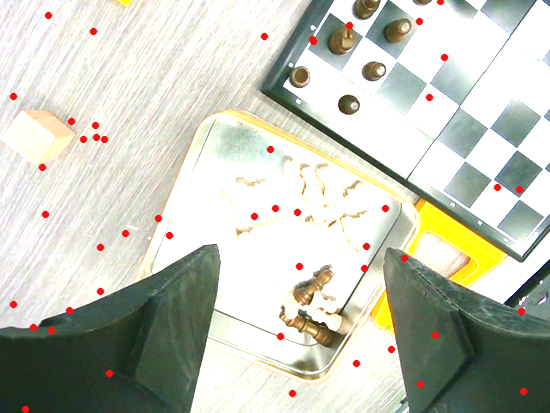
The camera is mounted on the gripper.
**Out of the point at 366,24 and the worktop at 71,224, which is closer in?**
The point at 366,24 is nearer.

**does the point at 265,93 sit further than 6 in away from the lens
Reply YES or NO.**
YES

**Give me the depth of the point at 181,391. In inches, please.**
That's 4.3 in.

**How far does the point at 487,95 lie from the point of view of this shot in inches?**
I'd say 11.2 in.

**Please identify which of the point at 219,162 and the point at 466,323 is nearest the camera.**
Going with the point at 466,323.

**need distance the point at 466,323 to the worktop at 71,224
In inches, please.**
Around 14.1 in, point to point.

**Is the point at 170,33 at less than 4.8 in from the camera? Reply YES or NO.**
NO

